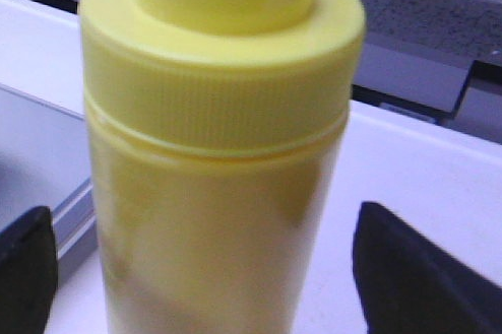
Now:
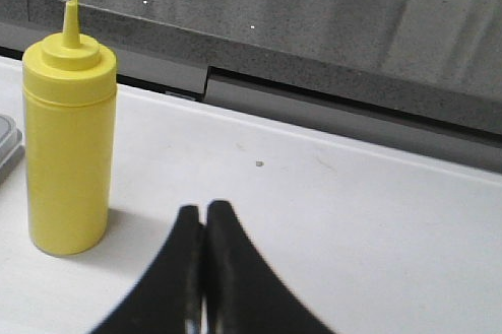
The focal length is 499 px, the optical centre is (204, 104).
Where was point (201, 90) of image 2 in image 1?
[450, 106]
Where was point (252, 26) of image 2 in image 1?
out of view
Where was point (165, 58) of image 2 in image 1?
[389, 45]
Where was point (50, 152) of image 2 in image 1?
[145, 272]
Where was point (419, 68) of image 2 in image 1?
out of view
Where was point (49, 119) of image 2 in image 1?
[142, 185]
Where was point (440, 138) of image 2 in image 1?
out of view
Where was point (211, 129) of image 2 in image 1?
[478, 183]
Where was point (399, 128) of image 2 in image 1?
out of view
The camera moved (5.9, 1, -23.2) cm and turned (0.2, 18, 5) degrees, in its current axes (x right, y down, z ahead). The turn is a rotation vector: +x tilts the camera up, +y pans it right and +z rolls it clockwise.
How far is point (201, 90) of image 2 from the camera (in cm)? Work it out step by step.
Match in image 1: (450, 106)
Lens distortion: small
Corrected for the turn = (450, 106) rotated by (-0.2, -18, -5) degrees = (276, 95)
Disparity in x = 276 − 201 = 75 px
Pixels from centre = 276 − 204 = 72 px
Depth = (focal length × move right − pixels from centre × move ahead) / disparity = (499 × 5.9 − 72 × (-23.2)) / 75 = (2944.1 − (-1670.4)) / 75 = 4614.5 / 75 = 61.5 cm
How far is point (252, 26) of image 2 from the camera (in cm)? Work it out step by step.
Match in image 1: out of view, so can't triangulate
Depth ≈ 60.2 cm
